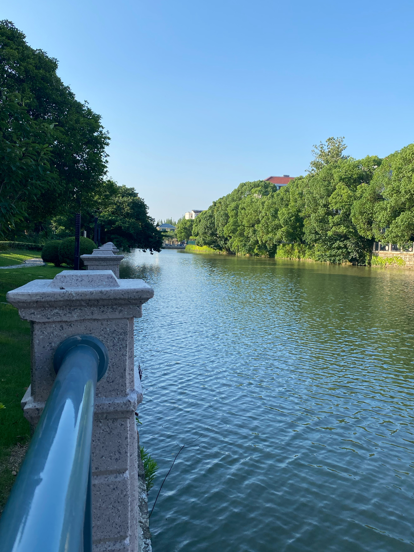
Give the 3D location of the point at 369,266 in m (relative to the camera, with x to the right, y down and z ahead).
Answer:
(17.73, -1.09, 49.62)

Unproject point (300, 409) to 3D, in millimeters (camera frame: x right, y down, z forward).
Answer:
(1750, 2508, 8607)

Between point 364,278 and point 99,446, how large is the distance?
34.2 metres

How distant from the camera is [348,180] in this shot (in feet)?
166

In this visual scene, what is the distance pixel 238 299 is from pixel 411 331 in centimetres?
856

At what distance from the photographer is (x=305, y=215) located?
58.6m

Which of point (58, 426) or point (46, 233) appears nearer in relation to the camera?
point (58, 426)

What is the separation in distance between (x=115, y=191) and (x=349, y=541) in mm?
23041

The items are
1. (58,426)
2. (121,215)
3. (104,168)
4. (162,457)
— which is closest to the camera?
(58,426)

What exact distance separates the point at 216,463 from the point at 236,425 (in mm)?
1294

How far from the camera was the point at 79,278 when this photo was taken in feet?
5.75

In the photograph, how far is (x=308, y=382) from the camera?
10.2 m

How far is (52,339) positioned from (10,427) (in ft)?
14.6

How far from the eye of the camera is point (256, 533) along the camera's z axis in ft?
17.1

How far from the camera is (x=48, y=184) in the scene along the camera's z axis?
10847mm

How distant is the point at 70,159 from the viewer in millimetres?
16949

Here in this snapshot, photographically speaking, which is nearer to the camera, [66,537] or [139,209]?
[66,537]

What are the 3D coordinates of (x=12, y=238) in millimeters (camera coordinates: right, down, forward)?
(-16115, -3123, 37660)

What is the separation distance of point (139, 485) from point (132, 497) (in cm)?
359

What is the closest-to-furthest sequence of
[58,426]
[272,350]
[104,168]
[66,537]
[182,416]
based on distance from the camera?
[66,537] → [58,426] → [182,416] → [272,350] → [104,168]

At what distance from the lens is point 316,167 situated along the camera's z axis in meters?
68.7

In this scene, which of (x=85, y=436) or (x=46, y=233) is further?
(x=46, y=233)

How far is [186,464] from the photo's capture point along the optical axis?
6.62m
